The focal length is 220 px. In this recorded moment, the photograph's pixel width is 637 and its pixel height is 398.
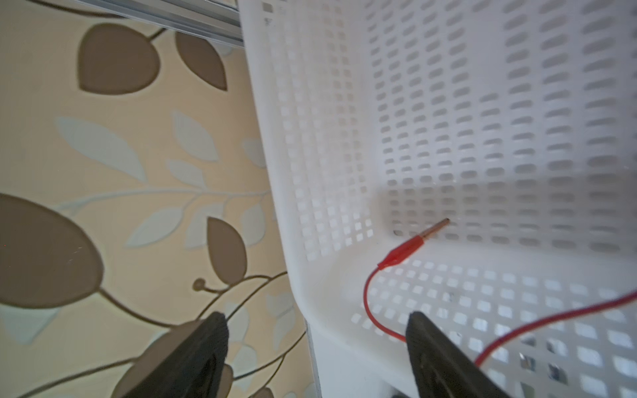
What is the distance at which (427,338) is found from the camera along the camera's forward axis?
77mm

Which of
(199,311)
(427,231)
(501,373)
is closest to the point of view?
(501,373)

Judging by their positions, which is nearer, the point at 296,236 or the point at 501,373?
the point at 501,373

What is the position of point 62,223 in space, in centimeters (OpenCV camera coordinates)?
(-27.1, 2.4, 23.5)

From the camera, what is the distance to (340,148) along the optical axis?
207 millimetres

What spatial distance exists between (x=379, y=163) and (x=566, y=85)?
0.414 feet

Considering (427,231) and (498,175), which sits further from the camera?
(427,231)

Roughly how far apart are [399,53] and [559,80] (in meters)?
0.11

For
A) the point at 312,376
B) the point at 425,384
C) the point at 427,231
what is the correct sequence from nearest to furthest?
1. the point at 425,384
2. the point at 427,231
3. the point at 312,376

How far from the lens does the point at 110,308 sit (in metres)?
0.26

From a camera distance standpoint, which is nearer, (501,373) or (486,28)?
(501,373)

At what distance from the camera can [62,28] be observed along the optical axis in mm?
239

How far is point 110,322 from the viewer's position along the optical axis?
259 mm

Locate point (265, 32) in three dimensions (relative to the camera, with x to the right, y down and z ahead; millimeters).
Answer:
(-41, -120, 170)

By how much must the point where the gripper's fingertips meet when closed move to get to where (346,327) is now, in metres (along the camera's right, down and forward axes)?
(0.021, 0.035, 0.065)

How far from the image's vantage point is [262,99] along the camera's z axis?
172 mm

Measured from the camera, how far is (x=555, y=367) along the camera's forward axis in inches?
3.96

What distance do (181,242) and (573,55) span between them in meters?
0.41

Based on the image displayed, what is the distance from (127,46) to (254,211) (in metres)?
0.26

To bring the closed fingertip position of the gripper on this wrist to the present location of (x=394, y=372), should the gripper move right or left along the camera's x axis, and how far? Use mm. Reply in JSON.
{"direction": "right", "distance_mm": 45}

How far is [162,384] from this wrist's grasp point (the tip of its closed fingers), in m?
0.05

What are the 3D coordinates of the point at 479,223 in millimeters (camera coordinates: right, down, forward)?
(124, 18, 171)

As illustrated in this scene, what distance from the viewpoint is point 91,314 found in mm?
248

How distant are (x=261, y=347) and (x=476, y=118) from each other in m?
0.43

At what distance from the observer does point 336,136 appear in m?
0.20

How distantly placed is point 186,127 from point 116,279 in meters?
0.20

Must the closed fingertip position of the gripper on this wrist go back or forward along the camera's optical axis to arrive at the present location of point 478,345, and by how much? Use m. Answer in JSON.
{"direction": "forward", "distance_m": 0.026}
